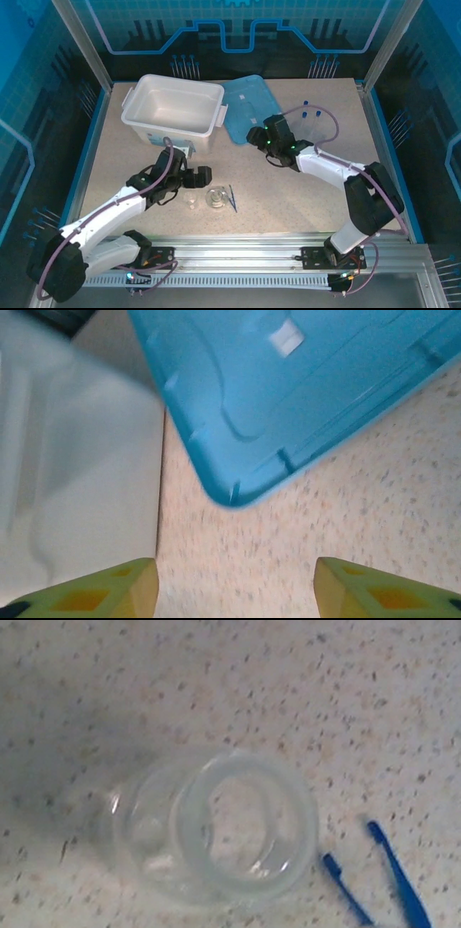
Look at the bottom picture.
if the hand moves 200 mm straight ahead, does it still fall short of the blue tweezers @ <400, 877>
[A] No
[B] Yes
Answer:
[A] No
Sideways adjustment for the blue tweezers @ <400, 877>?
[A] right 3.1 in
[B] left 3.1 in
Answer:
[A] right 3.1 in
